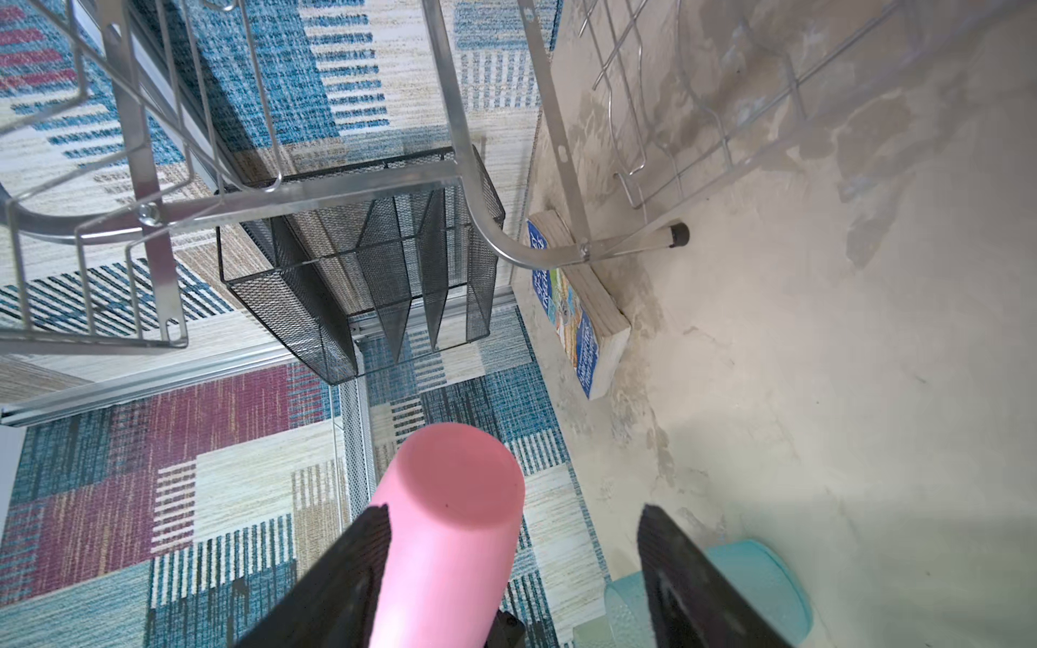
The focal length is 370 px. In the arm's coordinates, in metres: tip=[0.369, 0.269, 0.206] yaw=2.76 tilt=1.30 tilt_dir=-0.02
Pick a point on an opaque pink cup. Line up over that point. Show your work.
Opaque pink cup: pixel (451, 489)
Where the gripper would land: (1002, 353)
Offset right in the image: about -0.033 m
Offset up in the image: about -0.051 m
Image right, in the arm's axes = (cos(yaw), sin(yaw)) = (cos(2.76), sin(2.76)) = (-0.928, 0.372)
Image up, in the arm's axes = (-sin(yaw), cos(yaw)) = (-0.372, -0.928)
Move = offset right * image right + offset up * image up = -0.033 * (-0.928, 0.372) + (-0.051) * (-0.372, -0.928) = (0.050, 0.035) m
Target = tip + move = (0.369, 0.269) + (0.050, 0.035) = (0.419, 0.304) m
Distance to move = sqrt(0.050^2 + 0.035^2) = 0.061 m
Already lined up (within 0.02 m)? 0.061 >= 0.02, so no
